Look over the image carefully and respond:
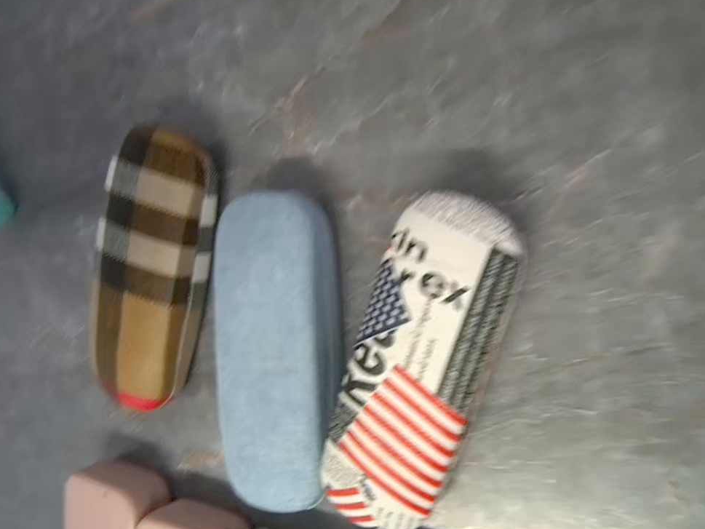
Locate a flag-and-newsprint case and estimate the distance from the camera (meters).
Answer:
(429, 364), 0.206 meters

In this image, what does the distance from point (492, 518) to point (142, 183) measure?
253 millimetres

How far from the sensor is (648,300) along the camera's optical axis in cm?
19.4

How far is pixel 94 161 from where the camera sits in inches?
15.08

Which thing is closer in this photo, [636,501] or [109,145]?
[636,501]

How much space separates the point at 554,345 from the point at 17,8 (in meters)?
0.429

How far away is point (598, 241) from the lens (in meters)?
0.206

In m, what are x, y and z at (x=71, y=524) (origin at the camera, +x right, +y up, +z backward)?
(-0.180, -0.163, -0.360)

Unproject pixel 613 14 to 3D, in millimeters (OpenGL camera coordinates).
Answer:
(115, 103, -204)

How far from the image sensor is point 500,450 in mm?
230

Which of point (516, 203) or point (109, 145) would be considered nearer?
point (516, 203)

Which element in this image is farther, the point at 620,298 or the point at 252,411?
the point at 252,411

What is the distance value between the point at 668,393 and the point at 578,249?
72 mm

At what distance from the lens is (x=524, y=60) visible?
225 mm

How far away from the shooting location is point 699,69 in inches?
7.29

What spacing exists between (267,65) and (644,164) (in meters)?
0.212

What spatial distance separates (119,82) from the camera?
0.367 m

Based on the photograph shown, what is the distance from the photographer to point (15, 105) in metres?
0.425

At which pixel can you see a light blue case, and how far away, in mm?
[276, 353], 260 mm
